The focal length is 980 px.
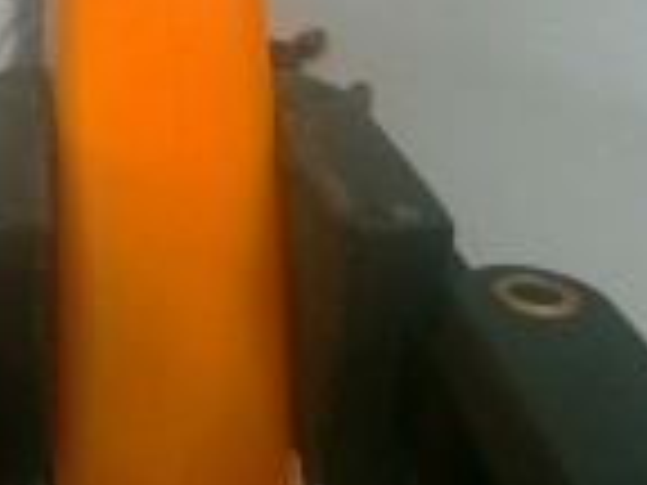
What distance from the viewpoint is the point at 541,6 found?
169 millimetres

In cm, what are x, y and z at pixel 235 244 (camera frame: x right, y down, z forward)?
(-0.8, 0.0, 8.9)

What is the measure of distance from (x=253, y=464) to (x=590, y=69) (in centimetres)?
10.3

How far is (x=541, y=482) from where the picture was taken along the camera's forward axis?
6.4 cm

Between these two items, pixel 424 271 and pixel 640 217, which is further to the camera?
pixel 640 217

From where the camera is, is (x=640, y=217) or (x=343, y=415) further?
(x=640, y=217)

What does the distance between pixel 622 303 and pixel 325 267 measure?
8.2 cm

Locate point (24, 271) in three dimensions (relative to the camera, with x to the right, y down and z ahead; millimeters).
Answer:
(-23, 2, 73)

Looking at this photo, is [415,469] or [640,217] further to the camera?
[640,217]

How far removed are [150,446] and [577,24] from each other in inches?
4.45

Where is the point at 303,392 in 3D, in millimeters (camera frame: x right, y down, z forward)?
(-2, 13, 87)

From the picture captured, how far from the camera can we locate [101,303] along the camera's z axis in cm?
8.5

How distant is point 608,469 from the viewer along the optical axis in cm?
6.3

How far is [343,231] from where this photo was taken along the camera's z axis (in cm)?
7.9

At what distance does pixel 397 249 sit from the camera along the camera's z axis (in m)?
0.079

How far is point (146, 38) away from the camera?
0.084m

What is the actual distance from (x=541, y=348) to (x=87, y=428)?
3.6 cm

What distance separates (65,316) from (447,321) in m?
0.032

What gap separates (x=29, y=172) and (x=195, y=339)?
20 millimetres

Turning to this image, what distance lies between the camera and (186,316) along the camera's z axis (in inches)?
3.40

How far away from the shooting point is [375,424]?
0.085 metres
